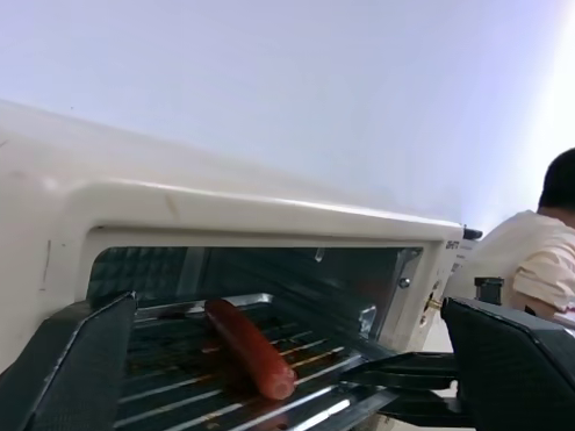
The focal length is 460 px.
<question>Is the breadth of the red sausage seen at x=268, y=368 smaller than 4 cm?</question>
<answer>yes</answer>
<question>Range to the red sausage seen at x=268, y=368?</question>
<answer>approximately 231 mm</answer>
